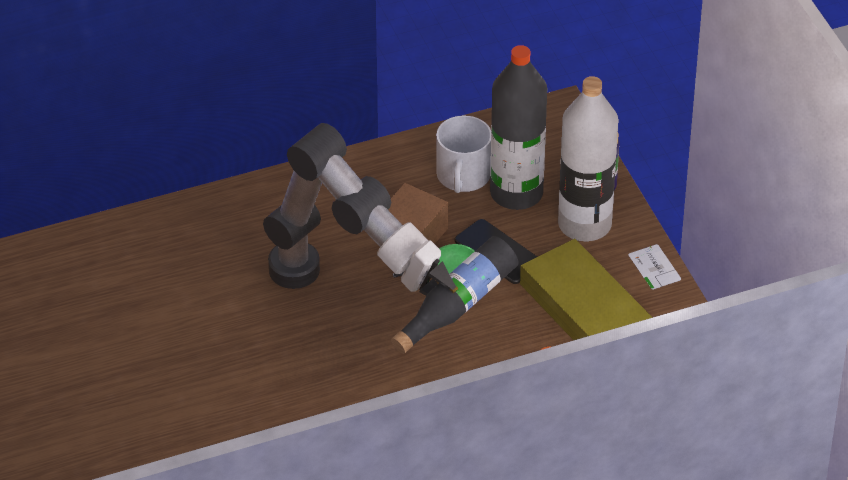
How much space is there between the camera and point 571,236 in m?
4.843

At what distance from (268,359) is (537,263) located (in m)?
0.456

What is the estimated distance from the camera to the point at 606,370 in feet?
13.455

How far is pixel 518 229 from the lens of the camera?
4.860 meters

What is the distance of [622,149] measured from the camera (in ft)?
20.655

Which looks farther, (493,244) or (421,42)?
(421,42)

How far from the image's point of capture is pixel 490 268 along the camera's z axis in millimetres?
4524

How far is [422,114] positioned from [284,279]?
5.468 feet

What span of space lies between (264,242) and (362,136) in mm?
1471

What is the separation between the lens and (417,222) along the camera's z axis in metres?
4.783

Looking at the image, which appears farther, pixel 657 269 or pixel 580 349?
pixel 657 269

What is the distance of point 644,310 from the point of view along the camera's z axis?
15.332 ft

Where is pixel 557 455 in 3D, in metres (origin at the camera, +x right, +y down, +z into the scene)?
(0.188, 0.303, 4.195)

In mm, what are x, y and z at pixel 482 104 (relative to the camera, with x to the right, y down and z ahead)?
(125, -290, 6392)

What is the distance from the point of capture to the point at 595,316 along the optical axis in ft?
15.304

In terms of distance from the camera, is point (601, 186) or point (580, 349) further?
point (601, 186)

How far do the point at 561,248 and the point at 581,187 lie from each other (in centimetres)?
10.3

